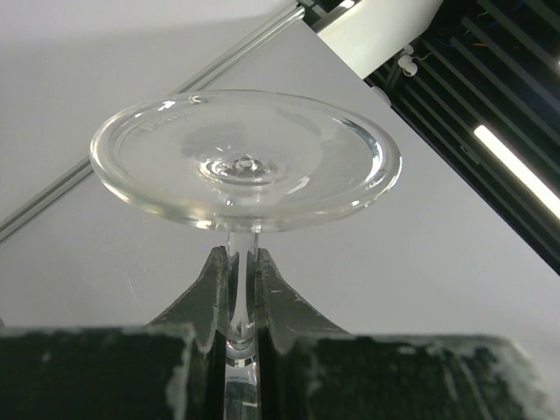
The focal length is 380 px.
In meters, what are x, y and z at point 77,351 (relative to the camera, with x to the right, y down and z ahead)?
(-0.018, 0.012, 0.031)

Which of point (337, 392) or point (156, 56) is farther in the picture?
point (156, 56)

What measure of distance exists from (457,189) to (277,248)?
1.276 feet

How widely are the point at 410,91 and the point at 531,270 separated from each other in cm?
203.6

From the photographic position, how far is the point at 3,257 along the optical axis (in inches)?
31.16

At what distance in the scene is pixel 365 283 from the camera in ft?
2.518

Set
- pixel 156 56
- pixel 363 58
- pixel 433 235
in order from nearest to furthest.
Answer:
1. pixel 156 56
2. pixel 433 235
3. pixel 363 58

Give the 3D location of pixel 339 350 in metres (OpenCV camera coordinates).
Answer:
(0.005, 0.012, 0.033)

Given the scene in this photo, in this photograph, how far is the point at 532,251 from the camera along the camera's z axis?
773 millimetres

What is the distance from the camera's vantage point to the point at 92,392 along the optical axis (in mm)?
30

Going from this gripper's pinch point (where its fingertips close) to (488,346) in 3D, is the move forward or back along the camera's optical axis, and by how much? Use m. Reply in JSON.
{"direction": "back", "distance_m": 0.114}

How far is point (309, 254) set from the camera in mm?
781

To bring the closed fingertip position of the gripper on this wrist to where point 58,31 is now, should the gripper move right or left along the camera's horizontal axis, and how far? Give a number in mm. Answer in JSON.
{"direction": "left", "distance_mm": 324}

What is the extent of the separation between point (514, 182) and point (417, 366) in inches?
109.85

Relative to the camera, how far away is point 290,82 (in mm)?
859

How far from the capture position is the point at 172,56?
2.491ft

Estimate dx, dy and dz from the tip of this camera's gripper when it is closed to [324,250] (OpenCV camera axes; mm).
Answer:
(102, 64, 633)

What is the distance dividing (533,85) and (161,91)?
71.83 inches

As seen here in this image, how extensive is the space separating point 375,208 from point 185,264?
41.5cm

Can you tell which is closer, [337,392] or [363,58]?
[337,392]

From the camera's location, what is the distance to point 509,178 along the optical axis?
243.3 cm

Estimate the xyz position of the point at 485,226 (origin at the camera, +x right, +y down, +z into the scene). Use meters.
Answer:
(0.410, 0.033, 0.785)

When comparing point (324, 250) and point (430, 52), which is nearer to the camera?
point (324, 250)

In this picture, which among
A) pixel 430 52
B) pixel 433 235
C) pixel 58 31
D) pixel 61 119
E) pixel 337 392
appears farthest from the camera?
pixel 430 52

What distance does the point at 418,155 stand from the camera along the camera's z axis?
2.686ft

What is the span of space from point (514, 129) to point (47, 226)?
2290 mm

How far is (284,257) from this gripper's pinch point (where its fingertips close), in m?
0.637
